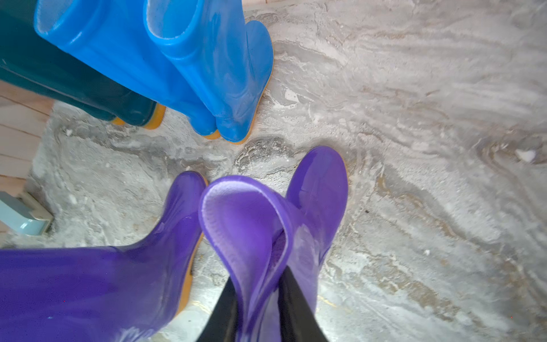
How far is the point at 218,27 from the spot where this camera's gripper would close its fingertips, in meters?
0.175

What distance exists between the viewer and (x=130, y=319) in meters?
0.221

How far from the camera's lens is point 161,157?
1.388ft

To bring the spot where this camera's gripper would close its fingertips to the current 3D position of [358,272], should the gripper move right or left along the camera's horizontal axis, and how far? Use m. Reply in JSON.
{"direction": "right", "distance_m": 0.147}

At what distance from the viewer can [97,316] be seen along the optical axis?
0.184 metres

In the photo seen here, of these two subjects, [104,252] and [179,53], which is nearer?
[179,53]

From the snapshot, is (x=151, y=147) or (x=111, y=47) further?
(x=151, y=147)

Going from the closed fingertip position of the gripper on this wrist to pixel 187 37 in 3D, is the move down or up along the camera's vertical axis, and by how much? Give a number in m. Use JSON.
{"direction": "up", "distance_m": 0.126}

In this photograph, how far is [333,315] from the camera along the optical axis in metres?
0.289

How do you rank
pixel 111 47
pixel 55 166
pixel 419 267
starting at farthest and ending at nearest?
pixel 55 166
pixel 419 267
pixel 111 47

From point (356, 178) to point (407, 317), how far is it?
19.3 cm

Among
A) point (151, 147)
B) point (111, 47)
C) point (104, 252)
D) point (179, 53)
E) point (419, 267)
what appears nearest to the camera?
point (179, 53)

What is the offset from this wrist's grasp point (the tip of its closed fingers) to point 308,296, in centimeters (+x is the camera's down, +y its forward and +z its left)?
(2.3, 2.2, -2.8)

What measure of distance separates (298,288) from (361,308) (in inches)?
11.21

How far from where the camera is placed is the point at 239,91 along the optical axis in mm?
244

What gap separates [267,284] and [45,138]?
76.3cm

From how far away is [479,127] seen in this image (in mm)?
295

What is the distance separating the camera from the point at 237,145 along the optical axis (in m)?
0.386

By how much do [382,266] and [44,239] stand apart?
2.320 feet

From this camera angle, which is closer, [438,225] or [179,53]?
[179,53]

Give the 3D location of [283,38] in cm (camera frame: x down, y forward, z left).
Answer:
(-26.4, 41.6, -4.6)

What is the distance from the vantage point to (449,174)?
29.2 centimetres

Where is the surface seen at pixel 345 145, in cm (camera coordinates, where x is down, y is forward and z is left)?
(-3.9, 33.8, -14.6)

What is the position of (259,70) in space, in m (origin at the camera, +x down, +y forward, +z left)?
(-0.174, 0.362, 0.006)

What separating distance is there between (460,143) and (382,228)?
0.173 metres

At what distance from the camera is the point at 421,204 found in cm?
29.3

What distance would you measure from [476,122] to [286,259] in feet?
1.325
